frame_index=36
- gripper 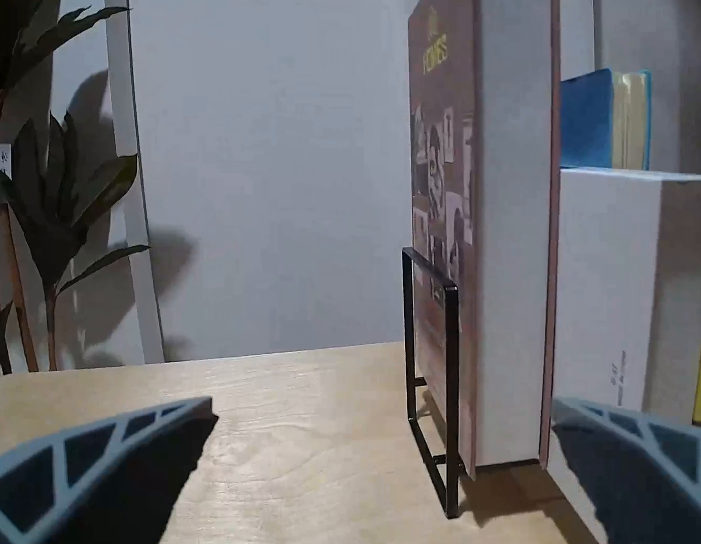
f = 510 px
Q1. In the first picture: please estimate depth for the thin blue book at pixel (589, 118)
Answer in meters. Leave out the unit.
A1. 0.25

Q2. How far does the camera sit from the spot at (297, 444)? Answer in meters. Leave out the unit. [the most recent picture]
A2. 0.38

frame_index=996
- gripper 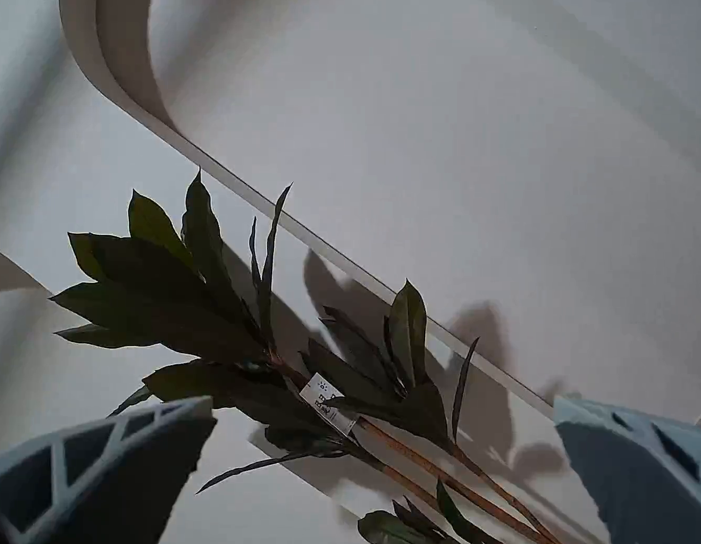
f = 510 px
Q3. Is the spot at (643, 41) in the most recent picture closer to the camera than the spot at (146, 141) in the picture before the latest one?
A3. Yes

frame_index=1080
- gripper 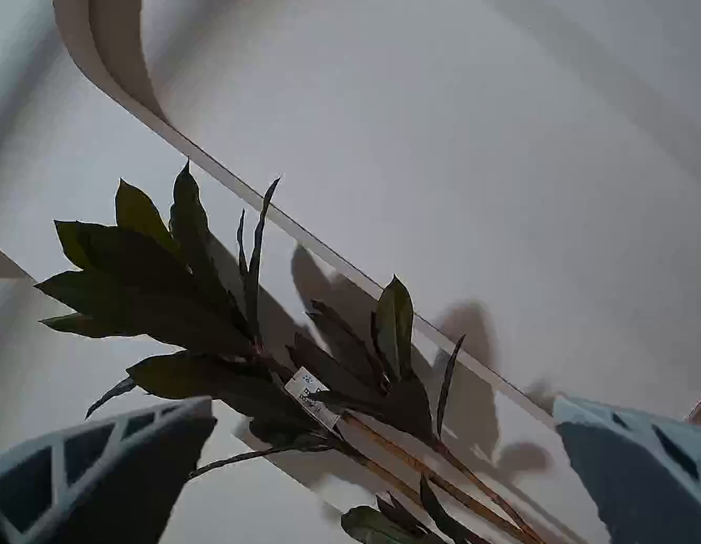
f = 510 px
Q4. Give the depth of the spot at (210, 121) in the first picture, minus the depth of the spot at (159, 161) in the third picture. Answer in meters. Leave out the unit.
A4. 0.24

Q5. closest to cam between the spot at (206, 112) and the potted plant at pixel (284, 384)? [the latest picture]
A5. potted plant at pixel (284, 384)

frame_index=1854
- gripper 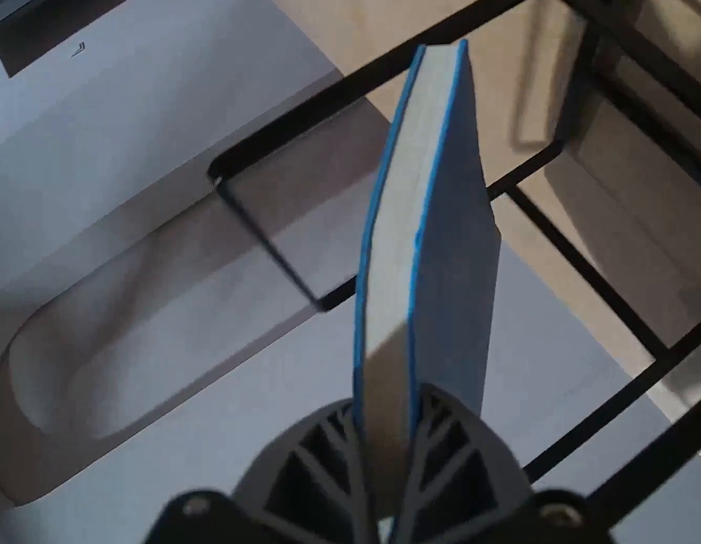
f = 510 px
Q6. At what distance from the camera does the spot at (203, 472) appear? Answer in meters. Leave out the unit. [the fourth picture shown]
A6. 1.21

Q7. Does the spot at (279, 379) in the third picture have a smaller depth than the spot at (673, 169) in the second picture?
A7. Yes

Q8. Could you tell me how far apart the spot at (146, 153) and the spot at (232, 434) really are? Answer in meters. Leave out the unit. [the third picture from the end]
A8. 0.78

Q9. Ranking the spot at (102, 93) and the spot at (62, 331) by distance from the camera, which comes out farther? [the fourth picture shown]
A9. spot at (102, 93)

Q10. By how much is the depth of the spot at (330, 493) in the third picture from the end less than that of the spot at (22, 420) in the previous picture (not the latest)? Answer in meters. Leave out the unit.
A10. 0.26

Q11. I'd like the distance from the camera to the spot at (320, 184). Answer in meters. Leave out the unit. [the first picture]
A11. 1.50

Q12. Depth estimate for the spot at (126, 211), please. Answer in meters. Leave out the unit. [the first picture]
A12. 1.30

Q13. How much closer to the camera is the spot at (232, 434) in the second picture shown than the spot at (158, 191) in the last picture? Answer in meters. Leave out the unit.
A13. 0.34

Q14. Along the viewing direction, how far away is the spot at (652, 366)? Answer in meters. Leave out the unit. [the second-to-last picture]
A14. 1.36

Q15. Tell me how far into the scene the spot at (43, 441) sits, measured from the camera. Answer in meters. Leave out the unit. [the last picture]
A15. 1.61

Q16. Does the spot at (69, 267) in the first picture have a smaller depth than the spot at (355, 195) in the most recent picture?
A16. Yes

